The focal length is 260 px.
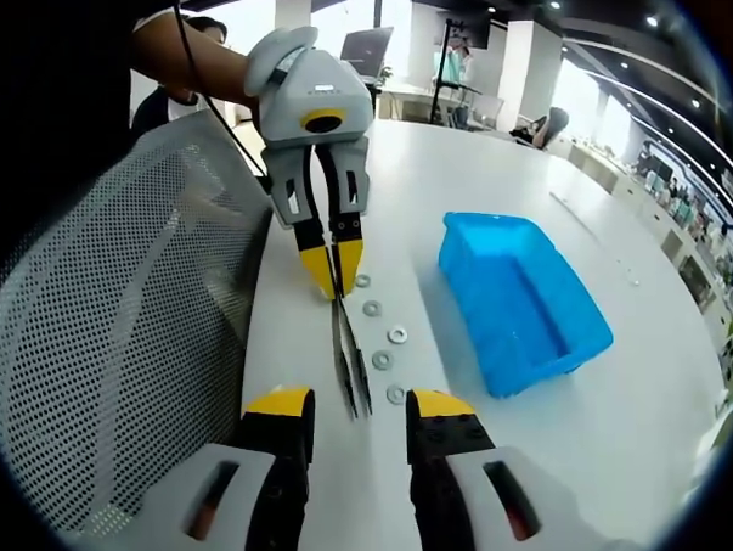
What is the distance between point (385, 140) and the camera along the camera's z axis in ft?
1.812

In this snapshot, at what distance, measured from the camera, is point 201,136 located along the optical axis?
0.203 m

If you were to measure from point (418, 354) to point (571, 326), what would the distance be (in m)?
0.156

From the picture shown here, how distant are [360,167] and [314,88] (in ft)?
0.267

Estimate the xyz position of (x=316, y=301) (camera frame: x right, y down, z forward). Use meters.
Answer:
(-0.042, 0.022, 0.214)

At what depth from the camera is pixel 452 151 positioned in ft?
1.789

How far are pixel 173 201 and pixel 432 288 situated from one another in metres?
0.248

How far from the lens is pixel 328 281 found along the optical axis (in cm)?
20.2

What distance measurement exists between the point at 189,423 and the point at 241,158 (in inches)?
11.16

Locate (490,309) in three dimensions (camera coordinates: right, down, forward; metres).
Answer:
(0.088, 0.024, 0.167)

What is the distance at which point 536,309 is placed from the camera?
8.61 inches

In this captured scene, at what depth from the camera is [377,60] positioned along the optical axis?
2.227 feet

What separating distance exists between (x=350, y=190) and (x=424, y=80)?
402.9 centimetres

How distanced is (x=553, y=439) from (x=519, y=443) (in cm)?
3.6

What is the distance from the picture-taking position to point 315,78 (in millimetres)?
112

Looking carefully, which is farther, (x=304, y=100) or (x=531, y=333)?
(x=531, y=333)

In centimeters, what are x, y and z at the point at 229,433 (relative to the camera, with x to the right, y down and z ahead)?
(-10.6, 12.3, 15.1)

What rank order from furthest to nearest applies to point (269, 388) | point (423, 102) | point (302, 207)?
point (423, 102) → point (302, 207) → point (269, 388)

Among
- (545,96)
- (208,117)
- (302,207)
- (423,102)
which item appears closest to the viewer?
(302,207)

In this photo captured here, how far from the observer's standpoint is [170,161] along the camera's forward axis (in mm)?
167

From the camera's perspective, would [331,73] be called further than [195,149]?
No

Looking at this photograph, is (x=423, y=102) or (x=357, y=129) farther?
(x=423, y=102)

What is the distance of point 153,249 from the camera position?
0.145m
